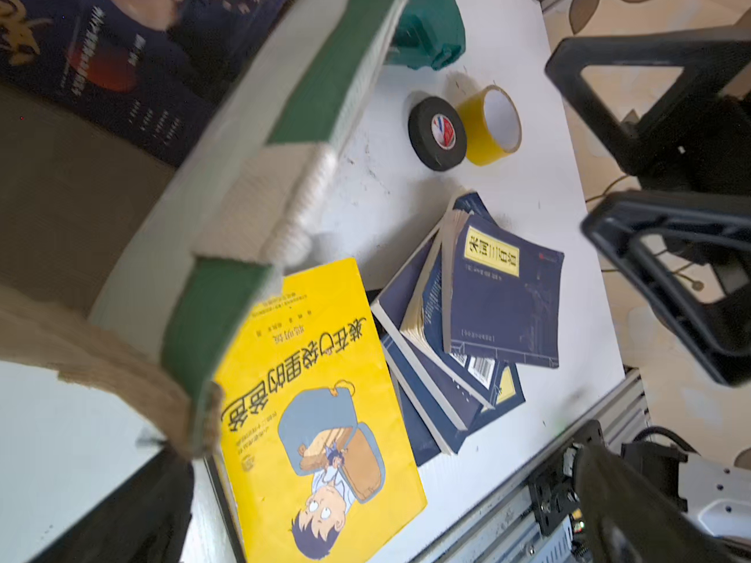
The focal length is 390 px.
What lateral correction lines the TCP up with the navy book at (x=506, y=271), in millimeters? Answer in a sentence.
Lining my fingers up with the navy book at (x=506, y=271) takes a sideways move of 130 millimeters right.
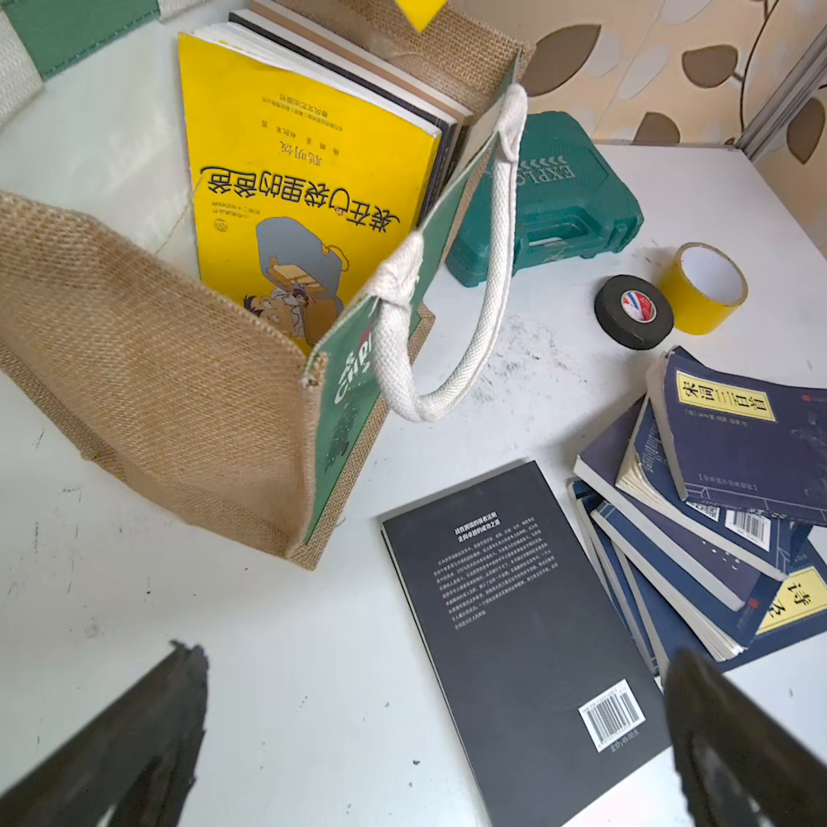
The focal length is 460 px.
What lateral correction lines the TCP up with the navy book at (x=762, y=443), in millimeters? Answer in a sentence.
Lining my fingers up with the navy book at (x=762, y=443) takes a sideways move of 274 millimeters right.
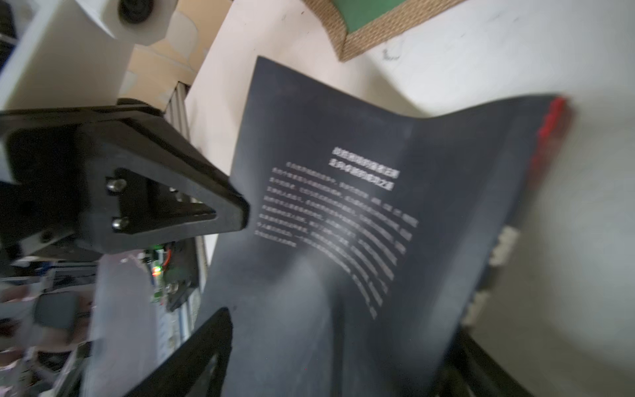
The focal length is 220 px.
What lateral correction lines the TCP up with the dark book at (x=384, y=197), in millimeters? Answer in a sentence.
Lining my fingers up with the dark book at (x=384, y=197) takes a sideways move of 29 millimeters right.
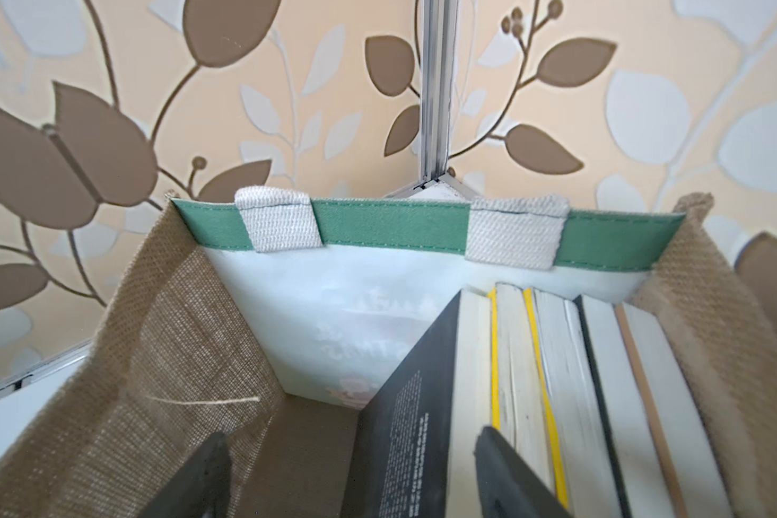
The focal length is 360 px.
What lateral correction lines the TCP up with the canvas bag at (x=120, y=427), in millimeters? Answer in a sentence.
Lining my fingers up with the canvas bag at (x=120, y=427) takes a sideways move of 106 millimeters left.
